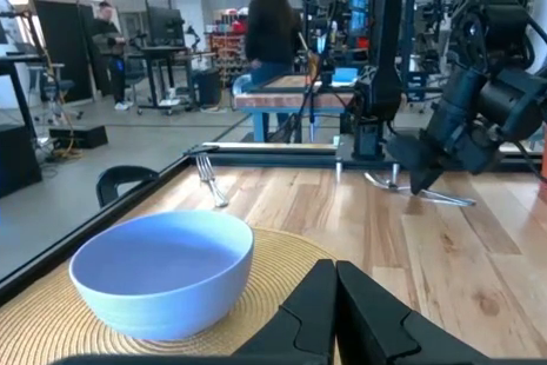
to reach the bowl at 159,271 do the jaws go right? No
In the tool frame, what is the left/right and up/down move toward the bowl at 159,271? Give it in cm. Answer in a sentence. It's 16.4 centimetres left and 13.4 centimetres down in the gripper's frame.
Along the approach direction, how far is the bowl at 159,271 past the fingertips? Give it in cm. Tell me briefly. Approx. 25.7 centimetres.
